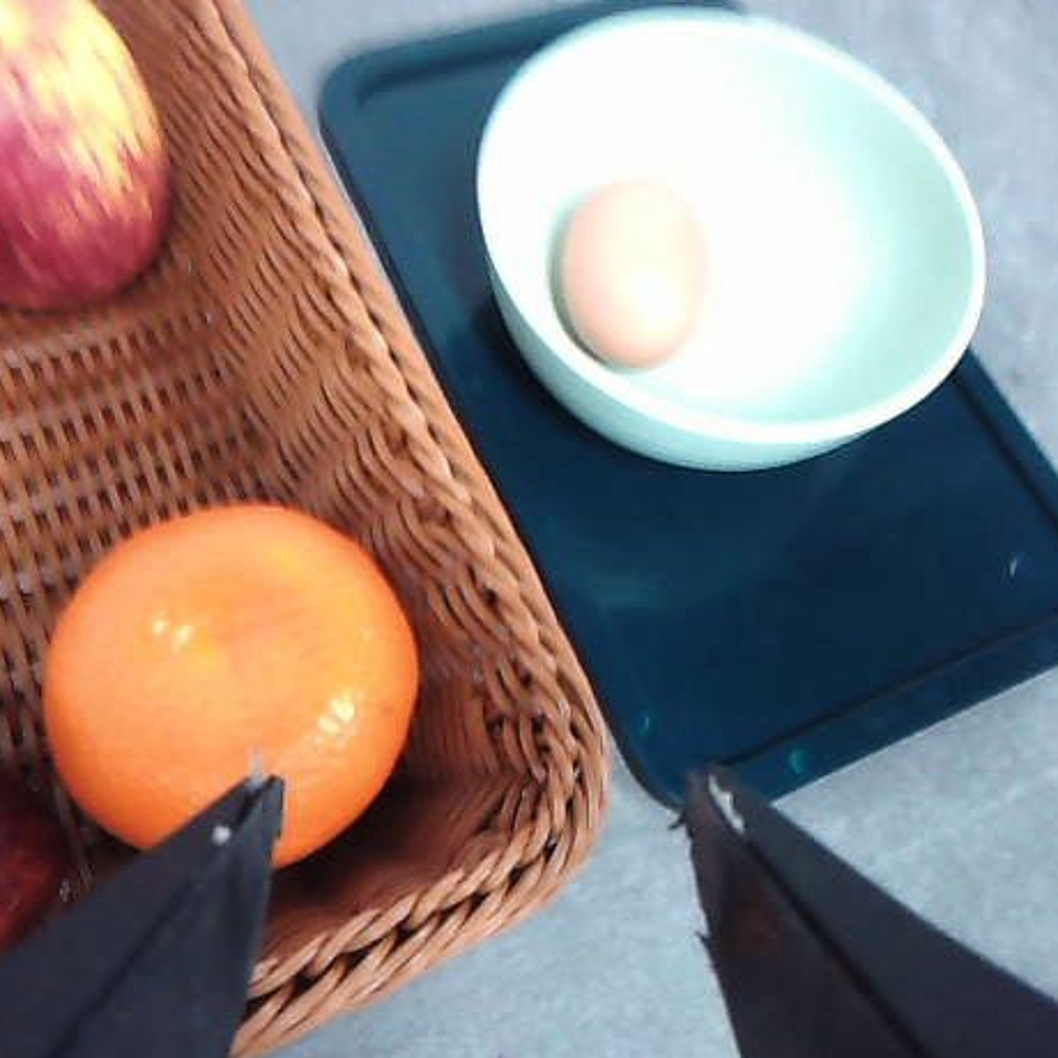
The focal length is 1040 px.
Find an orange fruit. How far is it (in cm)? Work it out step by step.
Pixel: (238, 633)
Opposite edges: (46, 654), (411, 702)
Size in pixels = √((411 - 46)² + (702 - 654)²) = 368 px
Physical size ≈ 7.4 cm
Depth = focal length · physical size / size in pixels = 1040 · 7.4 / 368 = 20.9 cm
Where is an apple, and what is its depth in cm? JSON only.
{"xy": [8, 127], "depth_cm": 23.6}
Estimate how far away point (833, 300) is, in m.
0.323
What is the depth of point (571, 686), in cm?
21.9
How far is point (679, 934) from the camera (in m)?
0.265
